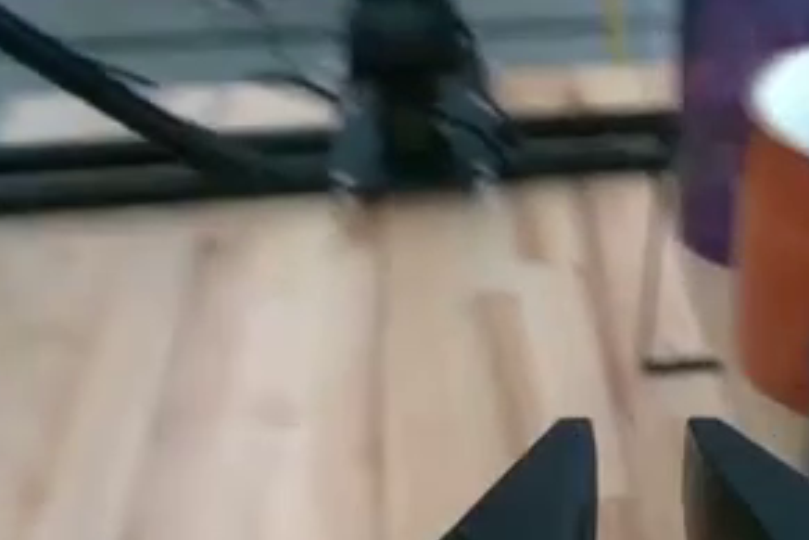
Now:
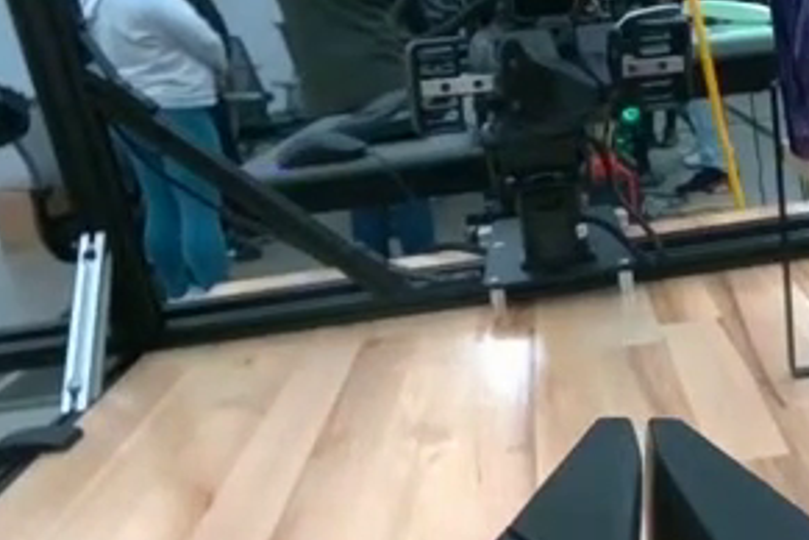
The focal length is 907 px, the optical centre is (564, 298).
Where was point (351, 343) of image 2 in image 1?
[184, 244]
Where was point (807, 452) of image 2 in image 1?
[643, 489]
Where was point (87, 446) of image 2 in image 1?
out of view
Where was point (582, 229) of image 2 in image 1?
[441, 127]
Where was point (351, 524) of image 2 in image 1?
out of view
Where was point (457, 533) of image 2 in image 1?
out of view
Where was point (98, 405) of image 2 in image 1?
out of view
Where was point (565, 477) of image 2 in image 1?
on the gripper
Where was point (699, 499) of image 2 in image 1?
on the gripper
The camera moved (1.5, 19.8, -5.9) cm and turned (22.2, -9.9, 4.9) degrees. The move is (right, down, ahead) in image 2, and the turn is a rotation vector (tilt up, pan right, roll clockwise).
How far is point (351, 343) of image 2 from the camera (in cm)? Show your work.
In image 1: (184, 244)
Lens distortion: small
Corrected for the turn = (184, 244) rotated by (-22.2, 9.9, -4.9) degrees = (354, 627)
Parallax in y = 627 - 343 = 284 px
Pixels from centre = 627 - 298 = 329 px
Depth = (focal length × move down - pixels from centre × move ahead) / parallax = (907 × 19.8 - 329 × (-5.9)) / 284 = (17958.6 - (-1941.1)) / 284 = 19899.7 / 284 = 70.1 cm
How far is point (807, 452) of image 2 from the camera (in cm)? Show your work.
In image 1: (643, 489)
Lens distortion: small
Corrected for the turn = (643, 489) rotated by (-22.2, 9.9, -4.9) degrees = (874, 911)
Parallax in y = 911 - 452 = 459 px
Pixels from centre = 911 - 298 = 613 px
Depth = (focal length × move down - pixels from centre × move ahead) / parallax = (907 × 19.8 - 613 × (-5.9)) / 459 = (17958.6 - (-3616.7)) / 459 = 21575.3 / 459 = 47.0 cm
